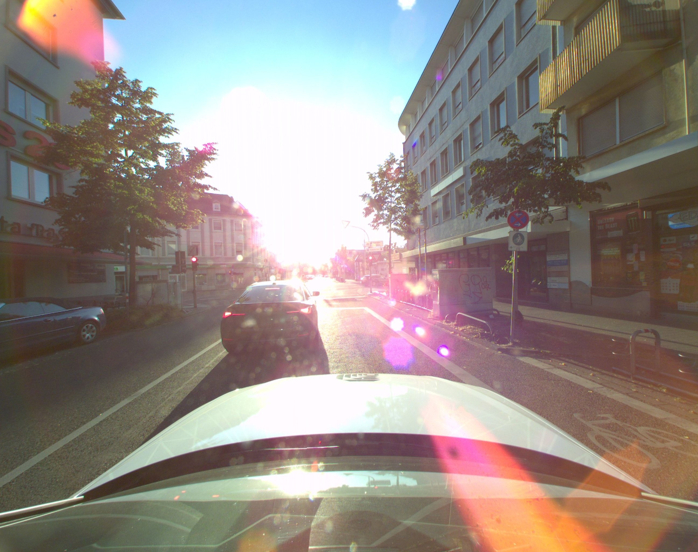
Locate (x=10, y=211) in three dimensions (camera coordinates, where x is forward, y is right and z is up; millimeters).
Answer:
(9371, -12323, 2211)

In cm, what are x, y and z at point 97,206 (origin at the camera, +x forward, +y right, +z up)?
(924, -907, 237)

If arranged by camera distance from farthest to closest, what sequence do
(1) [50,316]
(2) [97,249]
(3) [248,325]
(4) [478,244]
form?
(4) [478,244] > (2) [97,249] > (1) [50,316] > (3) [248,325]

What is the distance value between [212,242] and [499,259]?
1507 inches

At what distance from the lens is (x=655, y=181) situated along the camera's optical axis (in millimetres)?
6959

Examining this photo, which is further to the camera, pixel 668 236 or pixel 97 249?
pixel 97 249

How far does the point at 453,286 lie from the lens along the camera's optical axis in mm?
8917

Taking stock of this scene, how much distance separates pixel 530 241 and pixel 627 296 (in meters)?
6.19

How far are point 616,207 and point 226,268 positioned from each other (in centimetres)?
4178

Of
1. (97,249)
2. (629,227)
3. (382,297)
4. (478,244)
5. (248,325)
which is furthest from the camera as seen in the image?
(382,297)

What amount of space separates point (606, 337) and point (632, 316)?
2956 millimetres

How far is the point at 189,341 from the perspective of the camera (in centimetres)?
677

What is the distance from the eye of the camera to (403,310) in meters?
11.2

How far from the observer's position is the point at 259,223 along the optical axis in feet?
152

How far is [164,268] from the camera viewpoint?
35219 mm

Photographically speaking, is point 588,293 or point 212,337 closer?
point 212,337

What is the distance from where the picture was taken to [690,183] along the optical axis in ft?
20.7

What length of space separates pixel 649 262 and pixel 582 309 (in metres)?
2.47

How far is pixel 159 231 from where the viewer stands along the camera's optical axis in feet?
38.3

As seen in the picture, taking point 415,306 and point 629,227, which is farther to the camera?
point 415,306

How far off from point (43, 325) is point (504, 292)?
16.5 m

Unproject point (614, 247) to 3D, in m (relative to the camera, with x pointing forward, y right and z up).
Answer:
(8.02, 7.99, 0.82)

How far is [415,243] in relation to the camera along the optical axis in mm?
24044
